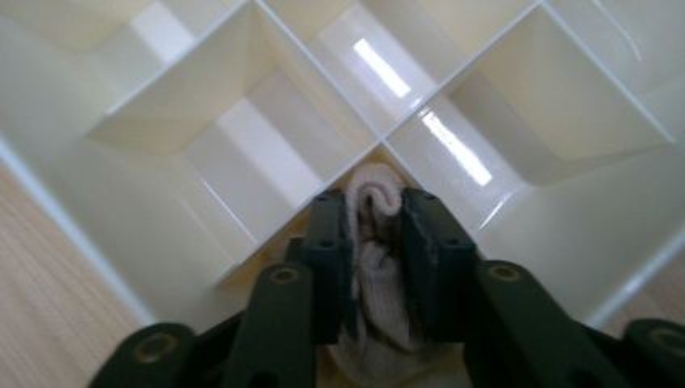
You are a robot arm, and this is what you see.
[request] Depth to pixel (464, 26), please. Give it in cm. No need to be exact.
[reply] Approx. 15 cm
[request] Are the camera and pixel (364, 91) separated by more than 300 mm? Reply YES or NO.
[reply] NO
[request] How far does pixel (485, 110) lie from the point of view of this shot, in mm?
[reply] Approx. 148 mm
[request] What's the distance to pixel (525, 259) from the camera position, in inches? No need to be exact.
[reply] Approx. 6 in
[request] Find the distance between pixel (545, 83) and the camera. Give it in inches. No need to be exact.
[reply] Approx. 5 in
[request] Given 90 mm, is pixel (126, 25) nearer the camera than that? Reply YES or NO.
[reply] NO
